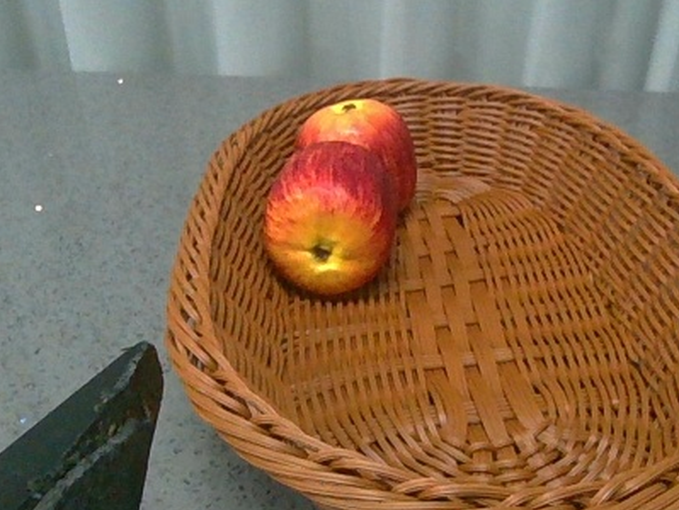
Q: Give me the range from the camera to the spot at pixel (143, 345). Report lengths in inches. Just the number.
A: 3.9
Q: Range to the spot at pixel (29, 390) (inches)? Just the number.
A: 12.2
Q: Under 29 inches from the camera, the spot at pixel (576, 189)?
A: yep
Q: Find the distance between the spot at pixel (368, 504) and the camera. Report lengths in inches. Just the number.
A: 7.3
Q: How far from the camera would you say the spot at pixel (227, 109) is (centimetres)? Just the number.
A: 59.3
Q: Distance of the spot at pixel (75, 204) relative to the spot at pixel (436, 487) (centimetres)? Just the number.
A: 34.3
